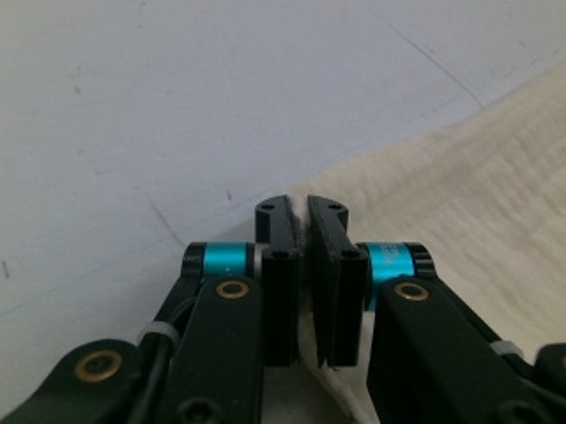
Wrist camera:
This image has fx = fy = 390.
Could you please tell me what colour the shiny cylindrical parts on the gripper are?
They are a bright turquoise blue.
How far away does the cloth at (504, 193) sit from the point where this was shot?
It's 147 millimeters away.
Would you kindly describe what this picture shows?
A black robotic gripper with its two fingers close together is holding the edge of a cream-coloured cloth over a pale, marked surface.
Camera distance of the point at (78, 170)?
The camera is 119 millimeters from the point at (78, 170).
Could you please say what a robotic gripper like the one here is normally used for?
It is normally used for grasping, holding and moving objects.
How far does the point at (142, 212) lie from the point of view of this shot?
The depth is 115 millimeters.
